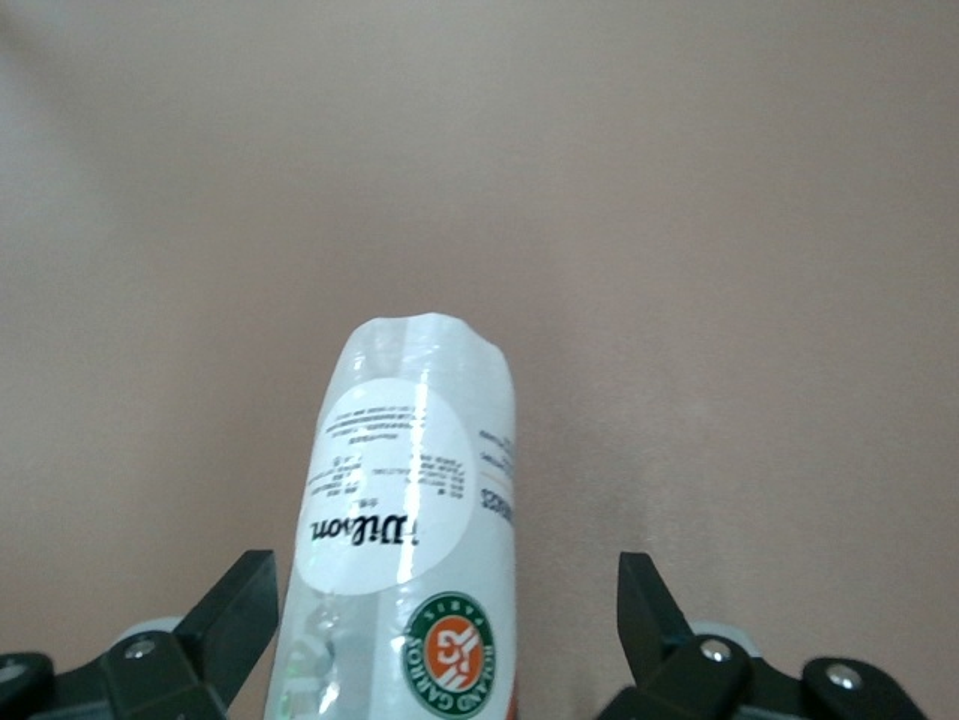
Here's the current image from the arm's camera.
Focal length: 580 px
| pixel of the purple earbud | no purple earbud in this image |
